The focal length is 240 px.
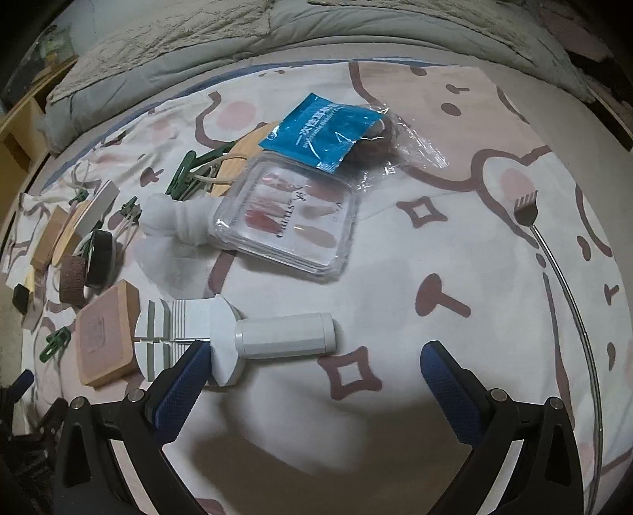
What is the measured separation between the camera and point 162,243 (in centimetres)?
11.9

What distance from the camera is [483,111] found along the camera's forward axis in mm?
189

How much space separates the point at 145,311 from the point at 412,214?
0.167m

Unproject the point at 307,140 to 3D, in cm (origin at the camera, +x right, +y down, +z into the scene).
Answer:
(-0.7, -8.5, 14.0)

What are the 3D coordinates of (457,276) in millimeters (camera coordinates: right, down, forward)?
(80, 2, 124)

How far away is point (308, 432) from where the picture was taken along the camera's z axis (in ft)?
0.325

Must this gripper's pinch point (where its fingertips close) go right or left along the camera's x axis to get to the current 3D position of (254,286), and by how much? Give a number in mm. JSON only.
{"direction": "left", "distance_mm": 37}

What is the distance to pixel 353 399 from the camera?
10.5 centimetres

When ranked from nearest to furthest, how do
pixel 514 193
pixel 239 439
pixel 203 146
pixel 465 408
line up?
pixel 465 408 < pixel 239 439 < pixel 514 193 < pixel 203 146

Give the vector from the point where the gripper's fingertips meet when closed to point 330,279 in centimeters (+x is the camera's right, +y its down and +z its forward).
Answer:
(0.5, -3.3, 0.2)

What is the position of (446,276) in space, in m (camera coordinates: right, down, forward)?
(0.072, 0.002, 0.125)

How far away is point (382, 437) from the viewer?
9.5 centimetres

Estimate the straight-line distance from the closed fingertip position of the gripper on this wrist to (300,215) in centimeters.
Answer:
7.1

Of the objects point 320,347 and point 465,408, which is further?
point 320,347

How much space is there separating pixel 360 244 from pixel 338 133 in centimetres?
7.4

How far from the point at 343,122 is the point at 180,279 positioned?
0.142 m

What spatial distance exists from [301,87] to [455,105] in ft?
0.574

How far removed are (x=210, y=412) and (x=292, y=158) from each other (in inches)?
6.18

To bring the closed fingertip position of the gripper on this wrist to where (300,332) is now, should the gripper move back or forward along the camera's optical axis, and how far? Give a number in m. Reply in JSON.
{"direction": "back", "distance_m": 0.022}

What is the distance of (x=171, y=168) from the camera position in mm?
188

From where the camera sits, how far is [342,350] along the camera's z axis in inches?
4.53

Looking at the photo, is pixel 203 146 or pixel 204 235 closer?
pixel 204 235

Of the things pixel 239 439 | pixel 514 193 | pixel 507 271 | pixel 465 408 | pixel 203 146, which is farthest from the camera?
pixel 203 146

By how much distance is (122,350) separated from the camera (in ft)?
0.359

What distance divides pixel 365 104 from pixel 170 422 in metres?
0.278

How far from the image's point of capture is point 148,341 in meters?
0.102

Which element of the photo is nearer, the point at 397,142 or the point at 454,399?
the point at 454,399
